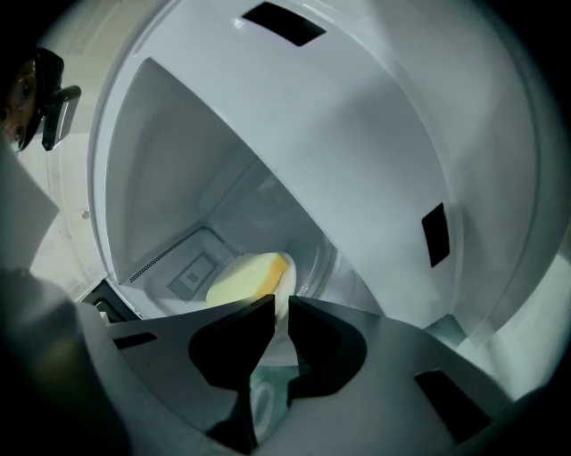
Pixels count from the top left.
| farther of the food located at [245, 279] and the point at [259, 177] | The point at [259, 177] |
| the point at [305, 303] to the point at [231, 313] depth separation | 0.8 inches |
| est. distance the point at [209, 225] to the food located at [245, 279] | 10.2 inches |
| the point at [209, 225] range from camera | 13.6 inches |
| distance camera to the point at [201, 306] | 9.3 inches |
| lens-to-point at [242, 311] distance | 2.8 inches |
